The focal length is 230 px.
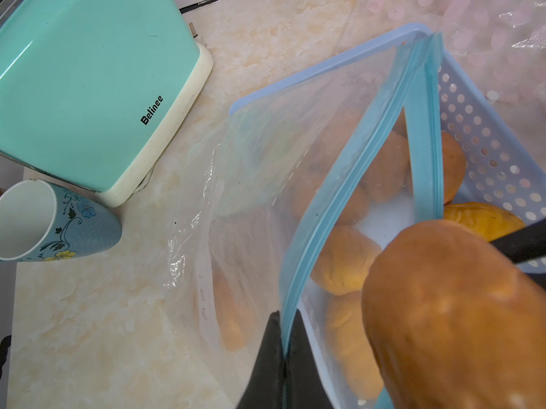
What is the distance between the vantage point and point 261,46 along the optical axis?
15.28 inches

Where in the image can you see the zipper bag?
(263, 177)

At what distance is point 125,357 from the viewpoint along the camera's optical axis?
0.300 metres

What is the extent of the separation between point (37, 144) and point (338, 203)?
297mm

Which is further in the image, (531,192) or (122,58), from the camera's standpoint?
(122,58)

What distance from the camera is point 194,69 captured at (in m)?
0.344

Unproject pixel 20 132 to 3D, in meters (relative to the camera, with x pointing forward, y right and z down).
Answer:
(0.215, -0.230, -0.062)

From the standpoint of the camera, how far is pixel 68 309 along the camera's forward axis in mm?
325

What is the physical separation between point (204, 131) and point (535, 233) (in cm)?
36.6

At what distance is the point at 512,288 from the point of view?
66 mm

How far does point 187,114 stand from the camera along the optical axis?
0.373 m

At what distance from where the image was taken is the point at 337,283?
225 millimetres

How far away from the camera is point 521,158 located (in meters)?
0.212

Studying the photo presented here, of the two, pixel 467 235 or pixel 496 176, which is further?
pixel 496 176

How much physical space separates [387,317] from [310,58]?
39.1cm

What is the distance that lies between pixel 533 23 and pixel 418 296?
49.7cm

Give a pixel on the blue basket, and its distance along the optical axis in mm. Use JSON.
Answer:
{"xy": [493, 170], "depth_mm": 242}

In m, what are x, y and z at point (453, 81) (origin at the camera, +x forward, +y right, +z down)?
(0.251, 0.209, -0.134)

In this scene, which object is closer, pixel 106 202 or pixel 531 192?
pixel 531 192
